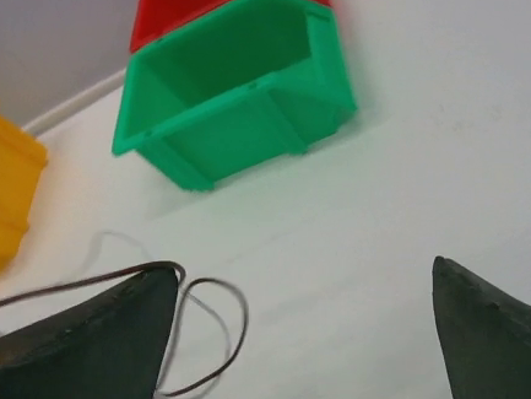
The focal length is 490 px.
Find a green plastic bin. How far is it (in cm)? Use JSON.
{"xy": [210, 71], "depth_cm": 44.7}
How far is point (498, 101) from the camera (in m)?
0.342
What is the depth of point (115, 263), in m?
0.423
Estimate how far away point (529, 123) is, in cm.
32.3
